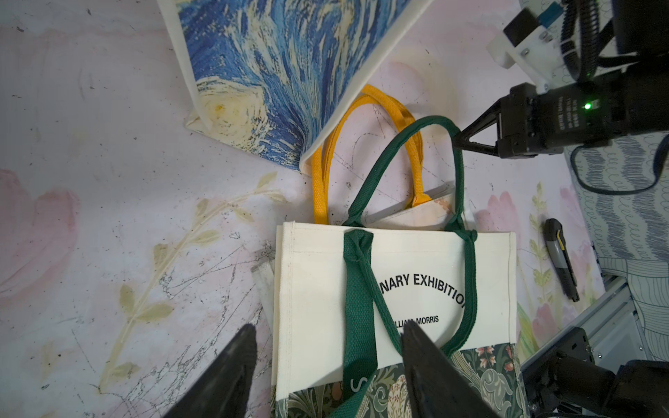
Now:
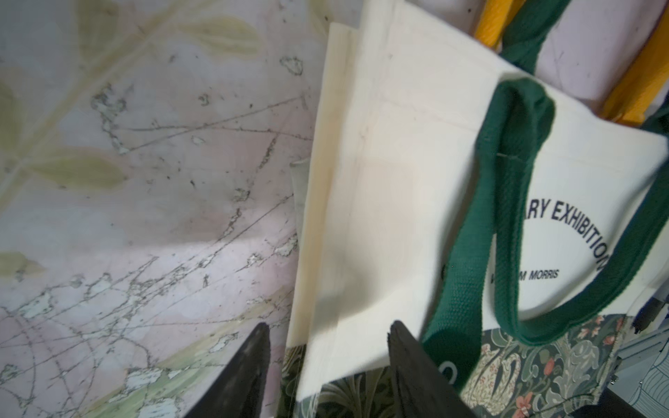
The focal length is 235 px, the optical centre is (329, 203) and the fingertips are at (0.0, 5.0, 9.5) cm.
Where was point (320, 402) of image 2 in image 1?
[289, 407]
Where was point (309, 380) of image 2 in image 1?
[280, 388]
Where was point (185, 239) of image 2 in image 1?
[202, 331]
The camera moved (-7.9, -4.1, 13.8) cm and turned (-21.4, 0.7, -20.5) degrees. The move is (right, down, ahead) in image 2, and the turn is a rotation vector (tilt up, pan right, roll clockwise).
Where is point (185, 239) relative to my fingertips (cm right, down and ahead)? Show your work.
Match in image 1: (202, 331)
Lens distortion: small, but non-square pixels can throw off triangulation
Depth by eye ≈ 11.7 cm
Right of the camera = (x − centre x) × depth ÷ focal length = (185 − 329) × 11.7 ÷ 235 = -7.2 cm
Down from the camera = (y − centre y) × depth ÷ focal length = (239 − 203) × 11.7 ÷ 235 = 1.8 cm
Offset = (right, down, depth) − fingertips = (-7.2, 1.8, 11.7) − (0.0, 5.0, 9.5) = (-7.2, -3.2, 2.2) cm
Would closing now pinch that exact spot? no
